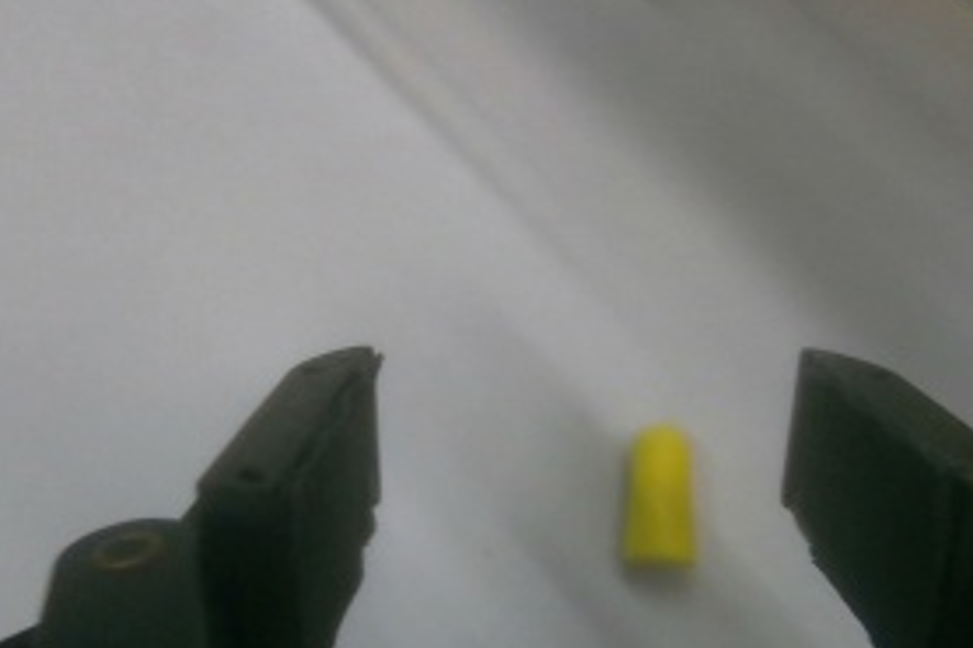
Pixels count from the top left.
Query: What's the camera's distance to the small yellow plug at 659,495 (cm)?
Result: 14 centimetres
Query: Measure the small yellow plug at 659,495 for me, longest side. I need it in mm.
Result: 27 millimetres
